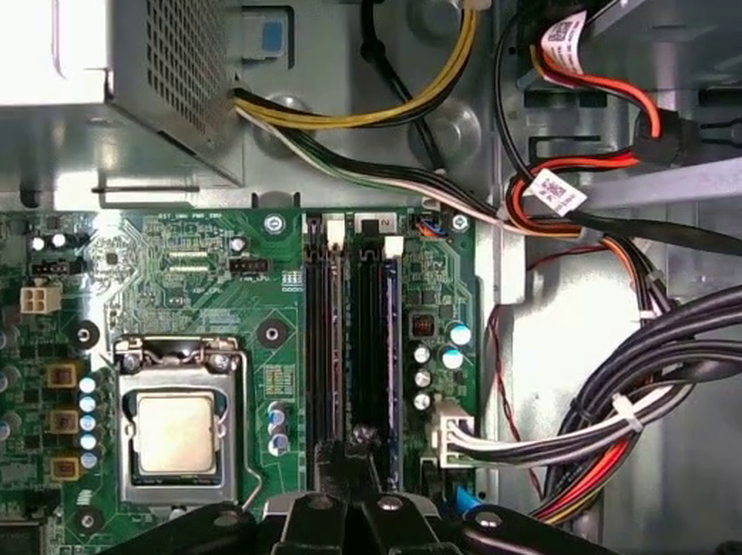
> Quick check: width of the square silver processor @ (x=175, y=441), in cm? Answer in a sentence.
The width across the square silver processor @ (x=175, y=441) works out to 3.0 cm.
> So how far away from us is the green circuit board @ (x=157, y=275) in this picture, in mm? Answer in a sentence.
The green circuit board @ (x=157, y=275) appears at a camera distance of 223 mm.
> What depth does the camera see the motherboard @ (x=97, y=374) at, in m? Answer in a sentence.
The motherboard @ (x=97, y=374) has a depth from the camera of 0.221 m.
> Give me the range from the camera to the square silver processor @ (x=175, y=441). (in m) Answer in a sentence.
The camera is separated from the square silver processor @ (x=175, y=441) by 0.218 m.
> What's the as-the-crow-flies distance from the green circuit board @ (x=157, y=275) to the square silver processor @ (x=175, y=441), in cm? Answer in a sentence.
The 3D distance between the green circuit board @ (x=157, y=275) and the square silver processor @ (x=175, y=441) comes to 6.5 cm.
